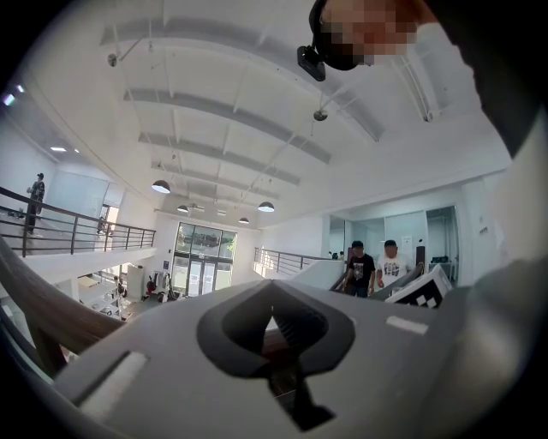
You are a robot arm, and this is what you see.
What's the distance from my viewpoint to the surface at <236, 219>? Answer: 5.541 m
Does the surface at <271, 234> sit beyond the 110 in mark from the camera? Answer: yes
